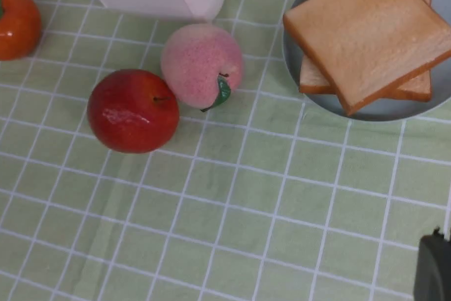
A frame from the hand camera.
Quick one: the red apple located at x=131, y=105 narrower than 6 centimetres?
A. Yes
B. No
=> B
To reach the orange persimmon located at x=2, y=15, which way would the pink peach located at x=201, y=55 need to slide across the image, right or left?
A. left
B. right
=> A
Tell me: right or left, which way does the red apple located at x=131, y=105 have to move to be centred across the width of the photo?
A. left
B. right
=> B
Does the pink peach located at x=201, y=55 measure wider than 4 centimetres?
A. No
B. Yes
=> B
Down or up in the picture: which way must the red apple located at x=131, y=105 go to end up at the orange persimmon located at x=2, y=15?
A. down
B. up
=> B
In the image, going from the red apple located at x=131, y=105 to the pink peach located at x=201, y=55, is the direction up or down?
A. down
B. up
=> B
